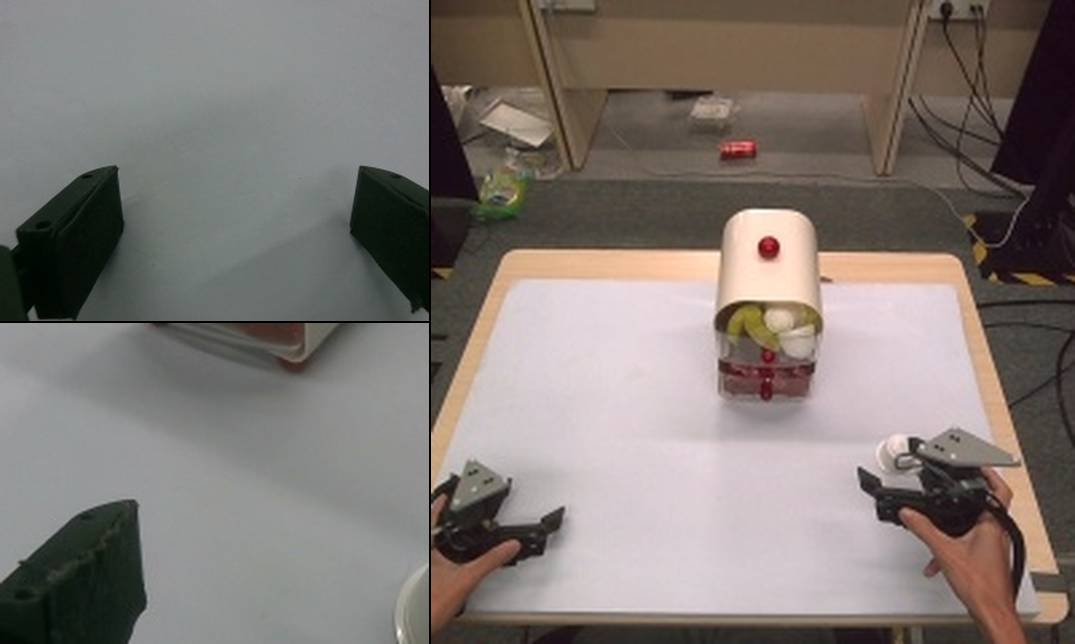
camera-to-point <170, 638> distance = 17 cm
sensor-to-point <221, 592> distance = 18 cm
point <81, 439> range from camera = 24 cm
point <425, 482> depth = 20 cm
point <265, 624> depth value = 17 cm
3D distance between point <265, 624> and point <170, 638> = 3 cm
